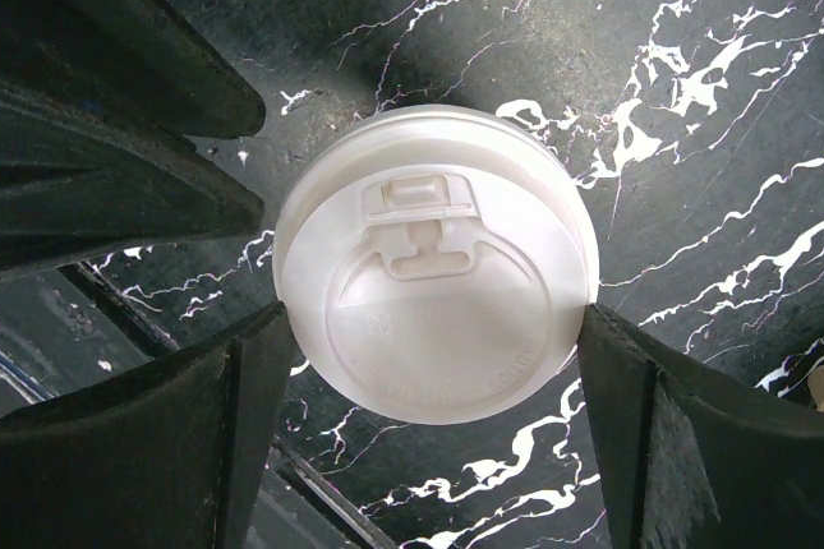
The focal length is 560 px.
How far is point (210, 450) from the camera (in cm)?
9.8
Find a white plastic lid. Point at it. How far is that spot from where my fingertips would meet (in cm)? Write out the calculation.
Where the fingertips would meet: pixel (432, 313), depth ≈ 14.9 cm
White plastic lid: pixel (436, 241), depth ≈ 13.3 cm
Ahead = object depth − fingertip depth = 13.3 − 14.9 = -1.6 cm
Right of the fingertips ≈ 0.2 cm
Down from the fingertips ≈ -1.9 cm
Straight-line distance = √(ahead² + right² + down²) = √((-1.6)² + 0.2² + (-1.9)²) = 2.5 cm
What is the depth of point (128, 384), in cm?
8.8
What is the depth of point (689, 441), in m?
0.078
